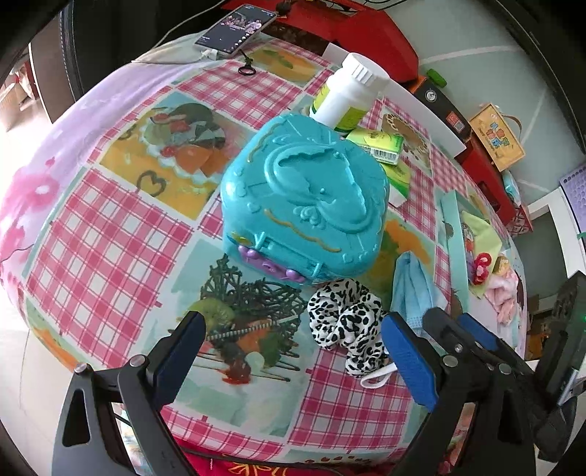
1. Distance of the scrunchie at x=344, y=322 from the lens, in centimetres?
roughly 13.8 cm
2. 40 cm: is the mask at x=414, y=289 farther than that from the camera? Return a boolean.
false
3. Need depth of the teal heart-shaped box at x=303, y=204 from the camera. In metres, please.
roughly 0.090 m
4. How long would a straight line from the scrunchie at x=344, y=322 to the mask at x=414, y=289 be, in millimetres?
roughly 81 mm
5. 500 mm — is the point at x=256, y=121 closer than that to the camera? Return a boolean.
true
